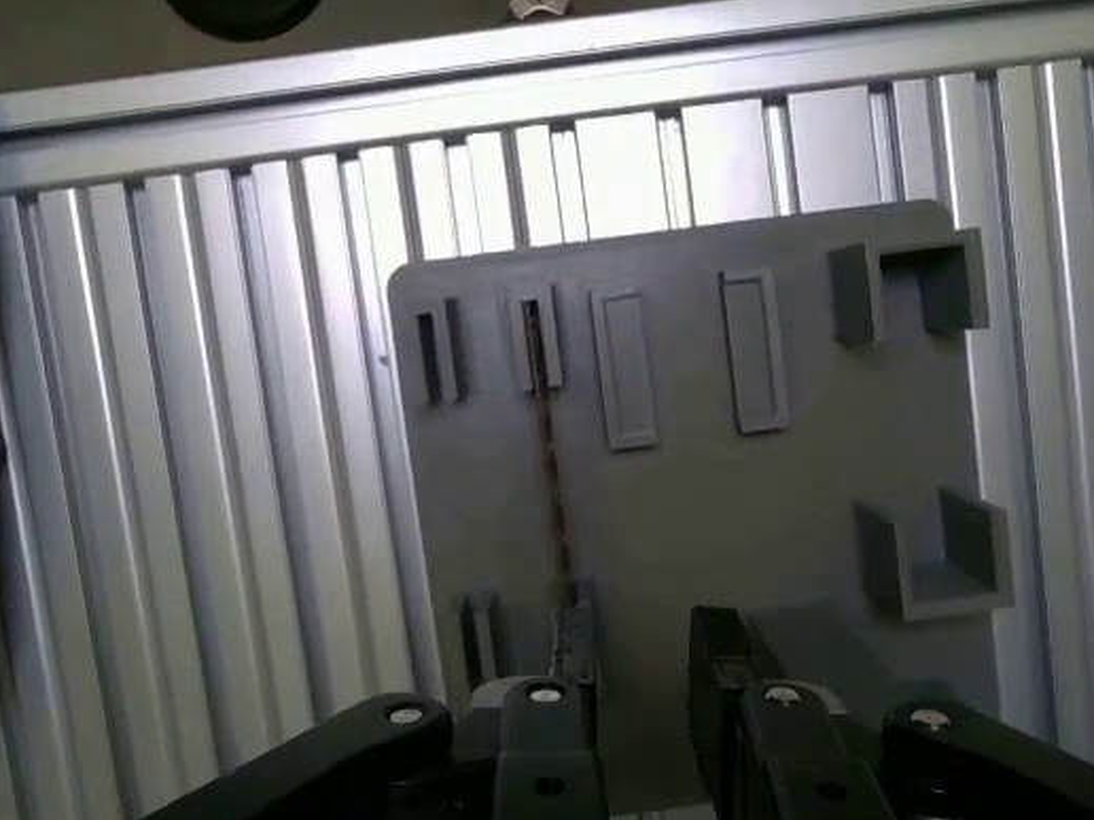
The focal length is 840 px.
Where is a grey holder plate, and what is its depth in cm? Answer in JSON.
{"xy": [760, 407], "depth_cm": 29.9}
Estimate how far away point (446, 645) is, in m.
0.297
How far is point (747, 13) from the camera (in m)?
0.304
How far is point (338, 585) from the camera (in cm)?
31.7
